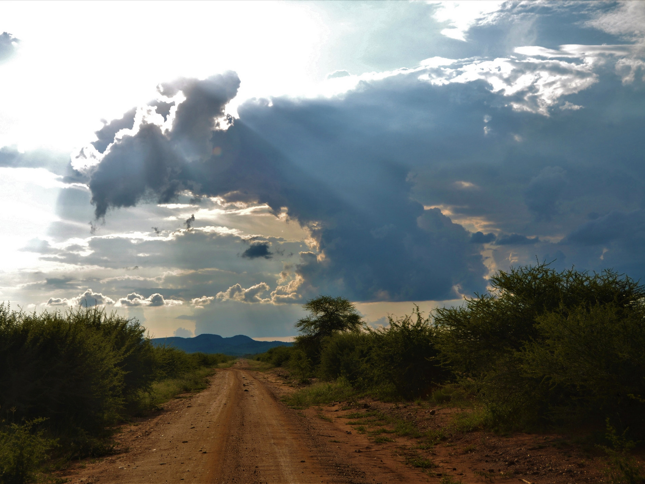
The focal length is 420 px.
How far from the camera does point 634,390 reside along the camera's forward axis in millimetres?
8838

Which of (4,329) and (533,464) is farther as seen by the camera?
(4,329)

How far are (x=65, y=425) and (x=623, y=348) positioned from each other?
15.0m

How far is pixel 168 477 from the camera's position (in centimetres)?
851

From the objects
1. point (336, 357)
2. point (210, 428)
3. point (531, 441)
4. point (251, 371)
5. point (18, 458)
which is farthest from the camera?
point (251, 371)

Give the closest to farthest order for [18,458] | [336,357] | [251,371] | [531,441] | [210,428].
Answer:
[18,458], [531,441], [210,428], [336,357], [251,371]

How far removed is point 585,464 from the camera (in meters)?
8.85

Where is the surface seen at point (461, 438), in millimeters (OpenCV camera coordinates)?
(4066, 5803, 12634)

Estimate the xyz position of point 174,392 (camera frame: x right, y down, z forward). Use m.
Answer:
(-9.91, 10.05, 27.91)

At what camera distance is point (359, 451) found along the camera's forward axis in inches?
459

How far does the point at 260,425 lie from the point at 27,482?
25.7ft

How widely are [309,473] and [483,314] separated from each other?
29.1ft

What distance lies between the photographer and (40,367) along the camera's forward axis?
42.9ft

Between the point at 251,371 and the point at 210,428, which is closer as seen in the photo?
the point at 210,428

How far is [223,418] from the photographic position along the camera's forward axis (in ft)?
54.1

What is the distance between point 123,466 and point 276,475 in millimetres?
4054

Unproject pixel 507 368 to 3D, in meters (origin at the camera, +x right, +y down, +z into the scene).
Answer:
(5.21, 3.58, 12.18)

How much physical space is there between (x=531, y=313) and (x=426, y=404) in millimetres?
7205

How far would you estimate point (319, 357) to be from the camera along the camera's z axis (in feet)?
142

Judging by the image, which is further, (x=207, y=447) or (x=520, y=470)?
(x=207, y=447)

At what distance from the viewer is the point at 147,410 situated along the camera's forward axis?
67.6 ft

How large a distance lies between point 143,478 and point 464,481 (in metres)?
6.70

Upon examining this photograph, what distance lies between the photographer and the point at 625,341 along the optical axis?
30.2 ft
